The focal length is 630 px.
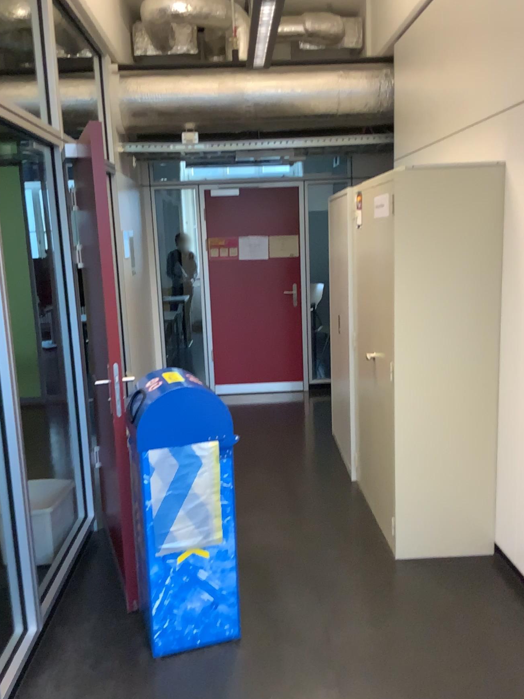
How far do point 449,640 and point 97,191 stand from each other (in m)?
2.43

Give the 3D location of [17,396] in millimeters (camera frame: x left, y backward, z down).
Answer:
(1245, -3206, 239)

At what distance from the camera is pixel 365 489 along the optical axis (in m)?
3.93

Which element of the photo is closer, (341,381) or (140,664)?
(140,664)

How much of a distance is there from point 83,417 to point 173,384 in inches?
50.7

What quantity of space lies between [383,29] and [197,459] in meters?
3.89

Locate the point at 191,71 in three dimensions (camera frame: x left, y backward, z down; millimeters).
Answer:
(513, -4565, -2012)

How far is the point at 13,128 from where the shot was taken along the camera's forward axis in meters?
2.52

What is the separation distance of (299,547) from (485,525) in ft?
3.11

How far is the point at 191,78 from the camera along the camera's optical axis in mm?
4616

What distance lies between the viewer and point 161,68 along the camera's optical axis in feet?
15.1

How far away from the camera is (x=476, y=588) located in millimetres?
2877

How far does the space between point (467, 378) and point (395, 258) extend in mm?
704

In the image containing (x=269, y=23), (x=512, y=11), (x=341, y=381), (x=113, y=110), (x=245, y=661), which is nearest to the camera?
(x=245, y=661)

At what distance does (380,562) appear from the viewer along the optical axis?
3.13 metres

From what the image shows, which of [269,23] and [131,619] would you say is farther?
[269,23]

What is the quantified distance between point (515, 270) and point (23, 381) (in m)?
2.48

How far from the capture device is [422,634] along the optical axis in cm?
257

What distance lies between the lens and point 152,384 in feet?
8.34

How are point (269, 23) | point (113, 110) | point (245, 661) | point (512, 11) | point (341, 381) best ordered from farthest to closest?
point (113, 110) > point (341, 381) > point (269, 23) > point (512, 11) > point (245, 661)

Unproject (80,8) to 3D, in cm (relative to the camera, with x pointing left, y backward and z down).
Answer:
(107, -371, -201)

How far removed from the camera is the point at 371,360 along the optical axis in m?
3.73

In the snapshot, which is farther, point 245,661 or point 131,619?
point 131,619
